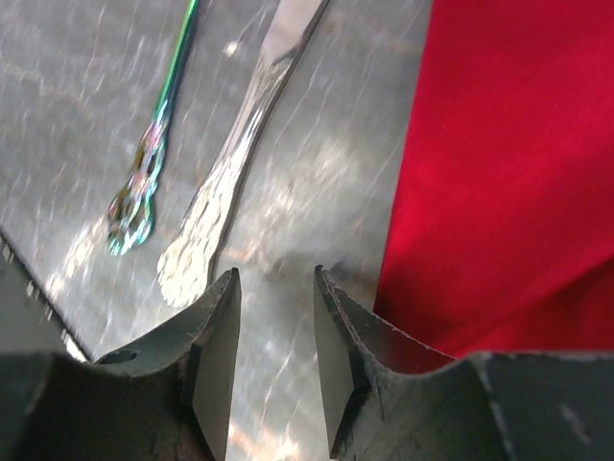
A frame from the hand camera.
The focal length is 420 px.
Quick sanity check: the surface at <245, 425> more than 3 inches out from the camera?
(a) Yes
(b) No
a
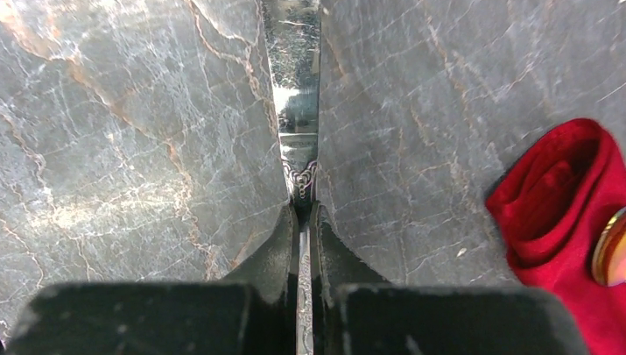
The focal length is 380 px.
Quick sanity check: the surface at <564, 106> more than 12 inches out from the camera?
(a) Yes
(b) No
b
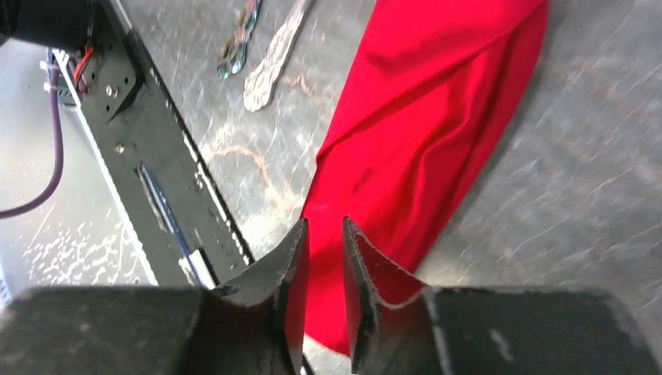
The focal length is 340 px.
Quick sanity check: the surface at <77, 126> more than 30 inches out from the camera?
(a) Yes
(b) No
b
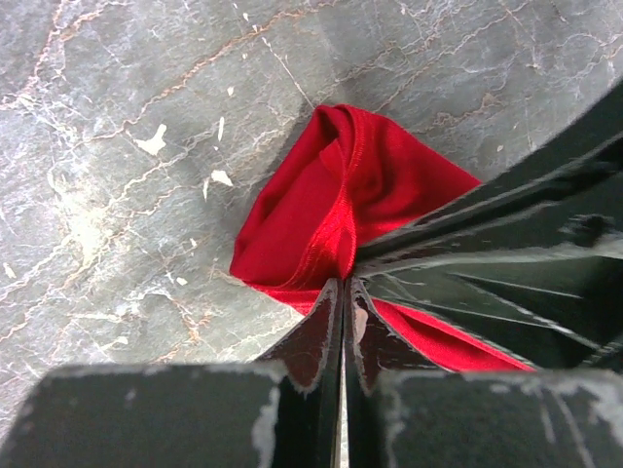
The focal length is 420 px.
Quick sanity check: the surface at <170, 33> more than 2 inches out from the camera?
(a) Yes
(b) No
a
